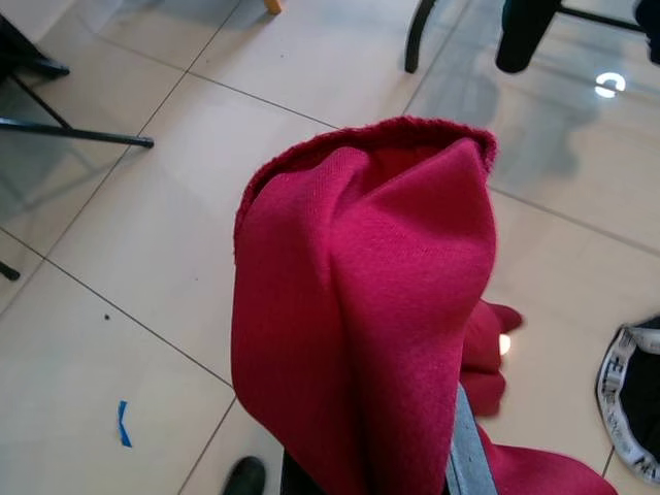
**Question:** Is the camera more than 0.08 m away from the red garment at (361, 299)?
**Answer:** nope

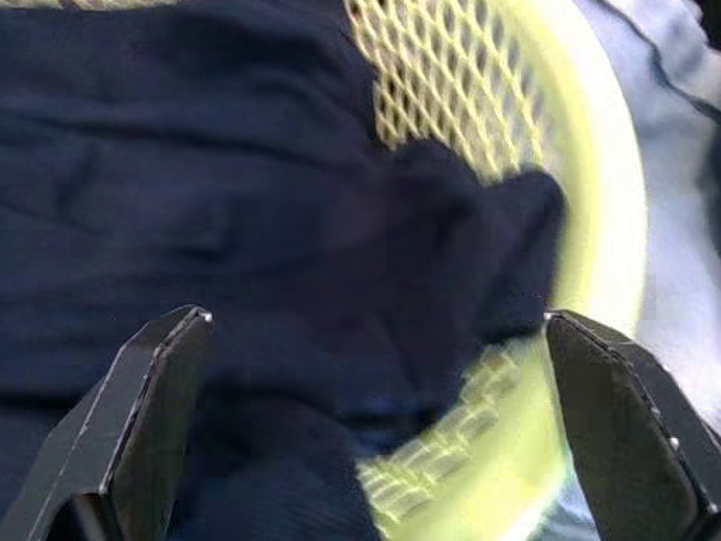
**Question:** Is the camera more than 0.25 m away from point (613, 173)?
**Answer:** nope

